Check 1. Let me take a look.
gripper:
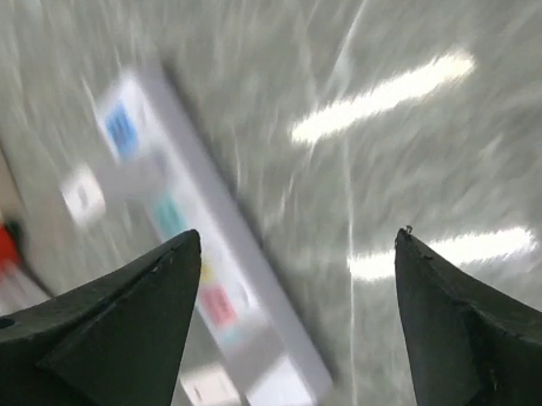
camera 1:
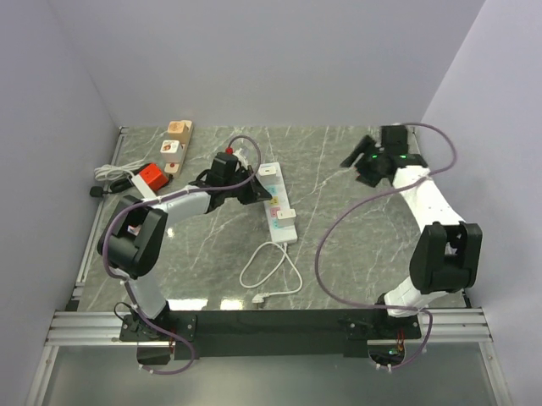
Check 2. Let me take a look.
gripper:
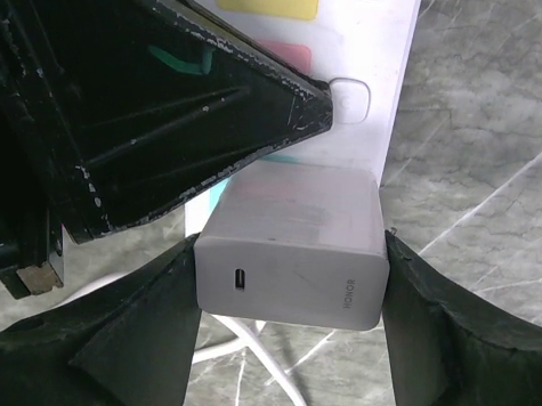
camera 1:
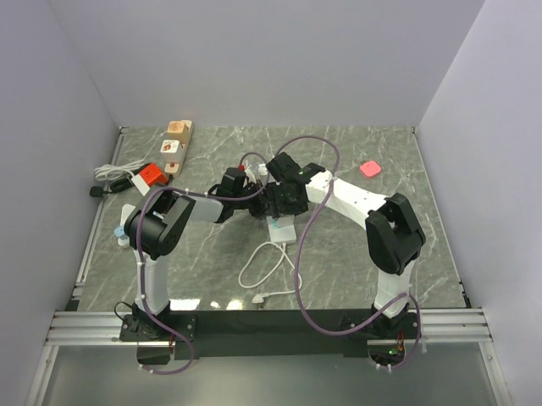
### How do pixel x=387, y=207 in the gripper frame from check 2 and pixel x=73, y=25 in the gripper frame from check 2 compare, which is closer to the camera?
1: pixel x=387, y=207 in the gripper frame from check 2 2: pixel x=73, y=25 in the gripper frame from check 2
2: pixel x=73, y=25 in the gripper frame from check 2

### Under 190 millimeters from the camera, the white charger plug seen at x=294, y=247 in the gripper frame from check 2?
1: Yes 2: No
1: Yes

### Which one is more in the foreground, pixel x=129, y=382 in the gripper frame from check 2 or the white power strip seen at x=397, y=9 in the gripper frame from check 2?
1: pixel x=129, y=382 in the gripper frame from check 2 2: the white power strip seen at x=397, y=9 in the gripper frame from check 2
1: pixel x=129, y=382 in the gripper frame from check 2

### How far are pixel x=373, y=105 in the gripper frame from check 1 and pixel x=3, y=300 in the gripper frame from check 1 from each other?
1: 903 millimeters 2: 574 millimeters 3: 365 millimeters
2: 574 millimeters

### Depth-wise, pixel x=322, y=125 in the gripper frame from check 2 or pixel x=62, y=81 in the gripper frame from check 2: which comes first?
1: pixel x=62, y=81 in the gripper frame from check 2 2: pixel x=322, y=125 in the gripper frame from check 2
1: pixel x=62, y=81 in the gripper frame from check 2

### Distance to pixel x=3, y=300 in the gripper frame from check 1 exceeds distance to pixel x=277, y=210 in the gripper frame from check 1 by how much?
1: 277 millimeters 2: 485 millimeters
1: 277 millimeters

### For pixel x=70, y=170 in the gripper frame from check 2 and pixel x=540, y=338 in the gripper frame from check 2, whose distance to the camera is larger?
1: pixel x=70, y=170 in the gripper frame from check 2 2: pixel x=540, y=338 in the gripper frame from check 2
1: pixel x=70, y=170 in the gripper frame from check 2

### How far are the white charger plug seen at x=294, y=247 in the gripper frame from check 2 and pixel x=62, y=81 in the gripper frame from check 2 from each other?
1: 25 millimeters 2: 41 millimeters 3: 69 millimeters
3: 69 millimeters

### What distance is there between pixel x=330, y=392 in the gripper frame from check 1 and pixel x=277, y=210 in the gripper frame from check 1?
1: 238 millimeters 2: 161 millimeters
2: 161 millimeters

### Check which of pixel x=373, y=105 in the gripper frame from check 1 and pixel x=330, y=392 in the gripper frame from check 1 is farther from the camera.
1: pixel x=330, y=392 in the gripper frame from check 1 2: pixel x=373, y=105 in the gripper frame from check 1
1: pixel x=330, y=392 in the gripper frame from check 1

